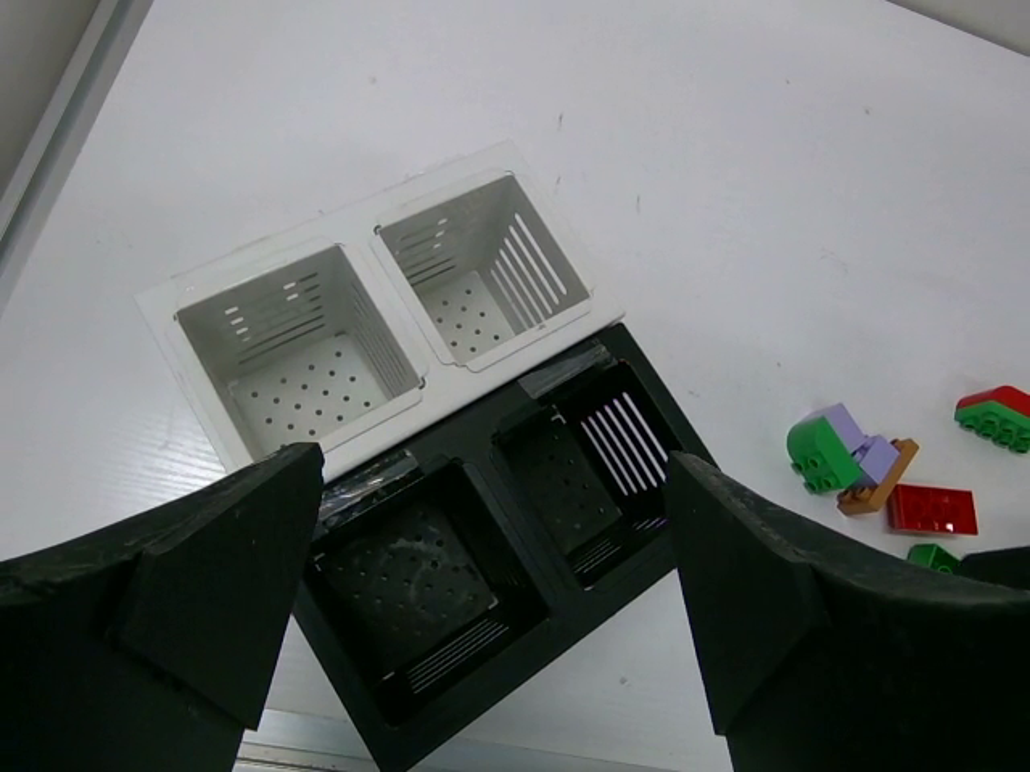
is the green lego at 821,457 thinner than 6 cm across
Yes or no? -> Yes
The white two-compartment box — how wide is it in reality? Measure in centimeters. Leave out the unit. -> 10.4
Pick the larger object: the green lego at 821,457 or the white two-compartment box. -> white two-compartment box
